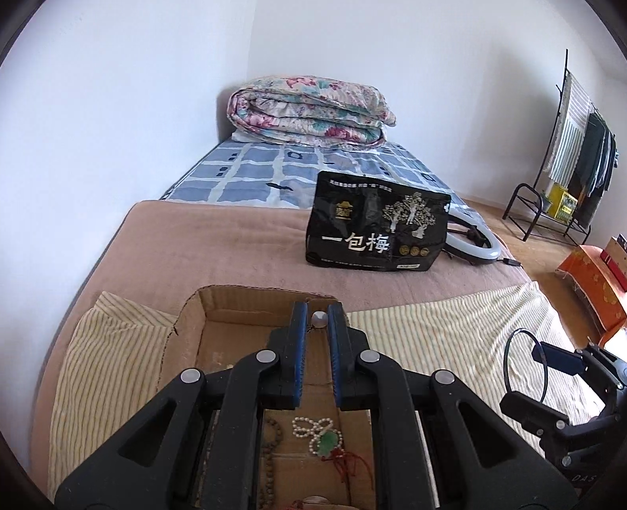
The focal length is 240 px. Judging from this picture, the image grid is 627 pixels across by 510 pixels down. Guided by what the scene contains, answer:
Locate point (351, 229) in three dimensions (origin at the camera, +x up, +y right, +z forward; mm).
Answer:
(39, 57, 365)

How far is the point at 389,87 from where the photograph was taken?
47.65 inches

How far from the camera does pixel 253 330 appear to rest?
28.1 cm

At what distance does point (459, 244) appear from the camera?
44.8 cm

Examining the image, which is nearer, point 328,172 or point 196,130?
point 328,172

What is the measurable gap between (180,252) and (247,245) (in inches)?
4.66

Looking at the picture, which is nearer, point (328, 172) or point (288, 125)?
point (328, 172)

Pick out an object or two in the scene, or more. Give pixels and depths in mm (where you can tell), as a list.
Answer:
- open cardboard box [220,309]: 271 mm
- black snack bag [377,231]: 374 mm
- green pendant [327,445]: 183 mm
- folded floral quilt [310,112]: 910 mm
- small pearl bead [318,318]
- orange box [595,282]

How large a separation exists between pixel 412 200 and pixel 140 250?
46.6 centimetres

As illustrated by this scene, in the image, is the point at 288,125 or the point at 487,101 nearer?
the point at 288,125

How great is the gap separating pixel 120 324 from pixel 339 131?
1036 millimetres

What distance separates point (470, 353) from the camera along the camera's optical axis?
0.285 m

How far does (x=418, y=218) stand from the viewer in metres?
0.373

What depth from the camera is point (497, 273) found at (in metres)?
0.449

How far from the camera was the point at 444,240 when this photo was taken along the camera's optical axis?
0.379m

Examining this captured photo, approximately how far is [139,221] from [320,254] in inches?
14.52

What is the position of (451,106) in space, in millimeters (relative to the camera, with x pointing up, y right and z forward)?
(1019, 953, 1258)

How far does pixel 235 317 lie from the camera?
0.278 m
